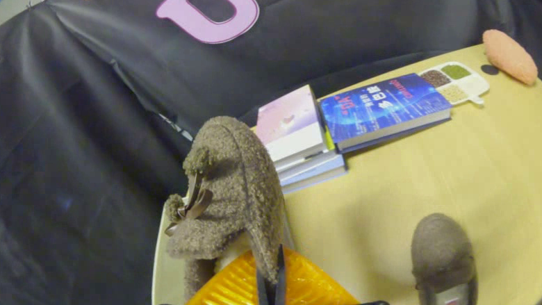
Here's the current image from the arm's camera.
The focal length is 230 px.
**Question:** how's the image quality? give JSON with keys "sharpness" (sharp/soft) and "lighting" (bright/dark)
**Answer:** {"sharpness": "soft", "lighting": "bright"}

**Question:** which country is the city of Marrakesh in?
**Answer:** Marrakesh is in Morocco.

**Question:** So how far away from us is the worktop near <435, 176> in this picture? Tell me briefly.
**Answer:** Close to 32.6 cm.

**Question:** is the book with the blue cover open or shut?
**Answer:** The blue book is shut.

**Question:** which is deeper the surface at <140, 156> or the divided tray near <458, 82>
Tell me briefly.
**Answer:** I think the surface at <140, 156>.

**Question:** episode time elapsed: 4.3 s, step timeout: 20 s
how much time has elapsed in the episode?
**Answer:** 4.3 s have elapsed in the episode.

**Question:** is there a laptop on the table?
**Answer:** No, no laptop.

